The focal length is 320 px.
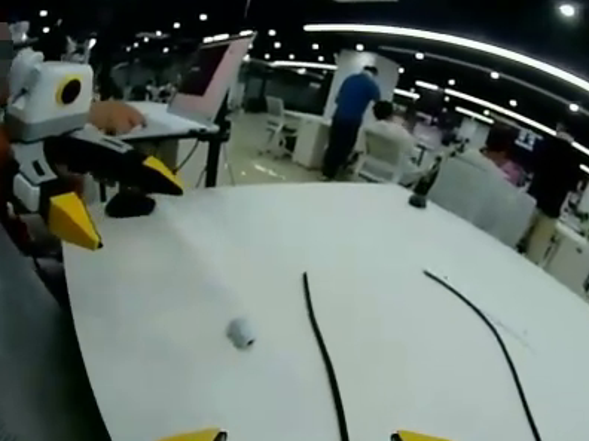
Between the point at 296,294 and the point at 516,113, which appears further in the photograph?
the point at 516,113

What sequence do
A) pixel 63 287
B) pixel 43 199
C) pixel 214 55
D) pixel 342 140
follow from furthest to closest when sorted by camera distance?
pixel 342 140 > pixel 214 55 > pixel 63 287 > pixel 43 199

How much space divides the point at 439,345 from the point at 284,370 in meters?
0.229

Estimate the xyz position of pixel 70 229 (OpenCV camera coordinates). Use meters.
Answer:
(-0.147, -0.002, 0.171)

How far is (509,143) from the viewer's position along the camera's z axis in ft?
9.452

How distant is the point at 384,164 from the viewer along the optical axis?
3.024 m

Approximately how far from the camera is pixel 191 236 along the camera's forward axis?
51.0cm

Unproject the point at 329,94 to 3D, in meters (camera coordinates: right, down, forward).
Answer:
(0.680, -2.571, 5.970)

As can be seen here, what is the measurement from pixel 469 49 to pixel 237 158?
13.951 ft

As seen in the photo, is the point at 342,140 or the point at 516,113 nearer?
the point at 342,140

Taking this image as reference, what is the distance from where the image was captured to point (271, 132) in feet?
16.274

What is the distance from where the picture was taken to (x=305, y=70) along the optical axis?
599.5 centimetres

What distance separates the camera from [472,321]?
0.449 m

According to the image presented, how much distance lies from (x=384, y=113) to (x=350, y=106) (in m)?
0.686

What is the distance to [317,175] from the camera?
4.304 m

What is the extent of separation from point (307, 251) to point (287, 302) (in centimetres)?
15.7

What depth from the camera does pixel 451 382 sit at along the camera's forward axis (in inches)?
12.24

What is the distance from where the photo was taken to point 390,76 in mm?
5524

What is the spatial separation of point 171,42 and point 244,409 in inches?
246.77

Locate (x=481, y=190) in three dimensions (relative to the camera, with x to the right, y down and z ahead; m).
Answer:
(0.789, -0.162, 1.182)

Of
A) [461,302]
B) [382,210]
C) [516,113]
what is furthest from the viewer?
[516,113]

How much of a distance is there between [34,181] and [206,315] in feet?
0.790

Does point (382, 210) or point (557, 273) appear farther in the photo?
point (557, 273)
